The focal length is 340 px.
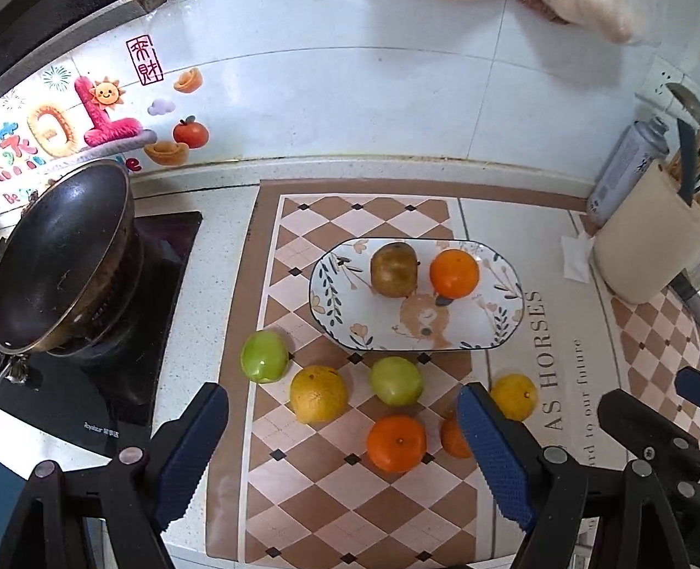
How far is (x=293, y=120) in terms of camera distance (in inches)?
17.65

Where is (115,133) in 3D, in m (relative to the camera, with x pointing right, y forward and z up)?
(-0.391, 0.423, 0.257)

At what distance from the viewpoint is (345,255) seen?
0.44 metres

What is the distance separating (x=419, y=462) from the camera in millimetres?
330

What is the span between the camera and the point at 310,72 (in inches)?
14.88

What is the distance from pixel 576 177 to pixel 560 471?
0.63m

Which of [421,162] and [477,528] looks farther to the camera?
[421,162]

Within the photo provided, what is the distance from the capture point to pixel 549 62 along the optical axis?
32.5 cm

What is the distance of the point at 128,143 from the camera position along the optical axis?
1.458 ft

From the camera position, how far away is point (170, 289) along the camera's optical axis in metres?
0.44

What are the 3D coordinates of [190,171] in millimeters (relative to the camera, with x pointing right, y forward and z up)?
(-272, 510, 197)

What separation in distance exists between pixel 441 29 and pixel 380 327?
0.38 metres

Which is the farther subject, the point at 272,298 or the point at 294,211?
the point at 294,211

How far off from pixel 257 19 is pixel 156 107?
21.0cm

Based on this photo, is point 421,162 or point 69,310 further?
point 421,162

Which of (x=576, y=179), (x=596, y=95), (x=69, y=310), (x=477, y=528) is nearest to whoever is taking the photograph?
(x=69, y=310)

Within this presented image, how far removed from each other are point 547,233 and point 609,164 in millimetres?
190

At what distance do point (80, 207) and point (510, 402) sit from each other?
654mm

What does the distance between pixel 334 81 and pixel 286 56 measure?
73 millimetres

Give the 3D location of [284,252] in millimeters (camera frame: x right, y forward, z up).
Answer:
(-92, 469, 46)

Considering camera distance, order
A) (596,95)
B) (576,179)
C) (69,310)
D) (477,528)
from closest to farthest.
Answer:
(69,310)
(477,528)
(596,95)
(576,179)

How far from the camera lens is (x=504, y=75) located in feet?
1.18

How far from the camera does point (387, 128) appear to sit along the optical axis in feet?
1.51
